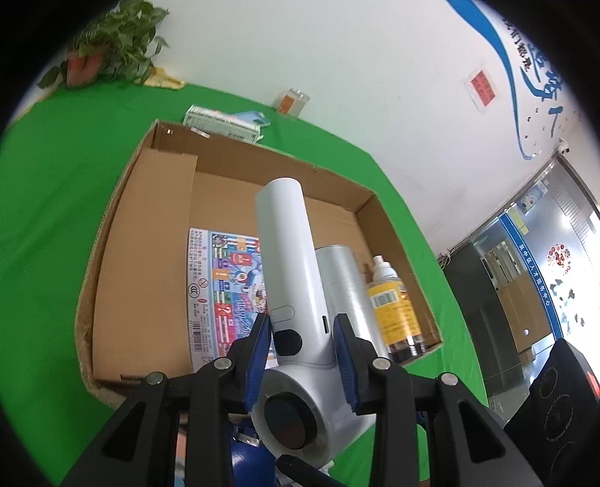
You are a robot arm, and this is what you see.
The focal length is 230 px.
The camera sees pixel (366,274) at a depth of 16.8 inches.
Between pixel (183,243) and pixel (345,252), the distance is 7.0 inches.
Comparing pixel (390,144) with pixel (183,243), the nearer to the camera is pixel (183,243).
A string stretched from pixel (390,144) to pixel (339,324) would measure 48.2 inches.
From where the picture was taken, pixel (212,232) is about 9.9 inches away.
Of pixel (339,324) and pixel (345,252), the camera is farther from pixel (345,252).
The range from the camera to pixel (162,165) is 9.0 inches.
